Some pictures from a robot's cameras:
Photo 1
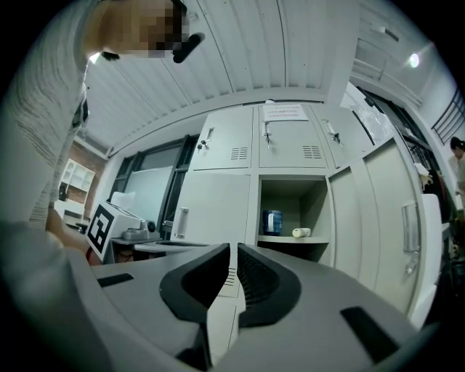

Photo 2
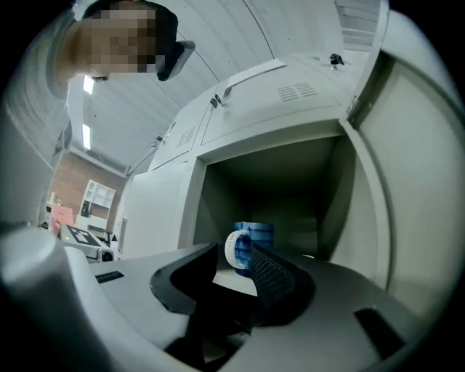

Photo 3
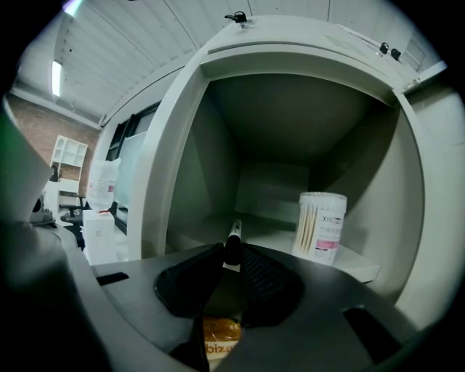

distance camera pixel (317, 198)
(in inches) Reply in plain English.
The distance from the camera to pixel (317, 198) comes out to 3.9 in.
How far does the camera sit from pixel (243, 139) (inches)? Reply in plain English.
The camera sees pixel (243, 139) at a depth of 12.1 in.
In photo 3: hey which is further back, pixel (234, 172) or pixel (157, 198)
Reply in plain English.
Of pixel (234, 172) and pixel (157, 198), the more distant from the viewpoint is pixel (234, 172).
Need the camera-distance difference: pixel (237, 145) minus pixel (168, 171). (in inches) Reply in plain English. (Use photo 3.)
The distance from the camera to pixel (237, 145) minus the distance to pixel (168, 171) comes out to 10.1 in.
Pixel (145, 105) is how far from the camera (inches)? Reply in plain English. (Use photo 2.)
The range from the camera to pixel (145, 105) is 49.8 in.
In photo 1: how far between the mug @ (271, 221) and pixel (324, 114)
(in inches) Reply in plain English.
The straight-line distance between the mug @ (271, 221) and pixel (324, 114) is 23.5 in.
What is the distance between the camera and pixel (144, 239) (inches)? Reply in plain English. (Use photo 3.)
From the lens, pixel (144, 239) is about 2.9 in away.
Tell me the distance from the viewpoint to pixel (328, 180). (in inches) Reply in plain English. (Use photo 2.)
The camera depth at pixel (328, 180) is 9.4 in.
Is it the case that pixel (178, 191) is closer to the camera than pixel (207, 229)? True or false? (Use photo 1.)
false
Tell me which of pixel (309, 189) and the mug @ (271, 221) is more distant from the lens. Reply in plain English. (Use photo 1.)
When pixel (309, 189) and the mug @ (271, 221) are compared by camera distance, the farther is pixel (309, 189).
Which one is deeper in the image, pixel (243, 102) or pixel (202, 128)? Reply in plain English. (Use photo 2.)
Comparing pixel (243, 102) and pixel (202, 128), the more distant object is pixel (202, 128).
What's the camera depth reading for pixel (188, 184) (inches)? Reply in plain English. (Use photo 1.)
Pixel (188, 184) has a depth from the camera of 15.9 in.
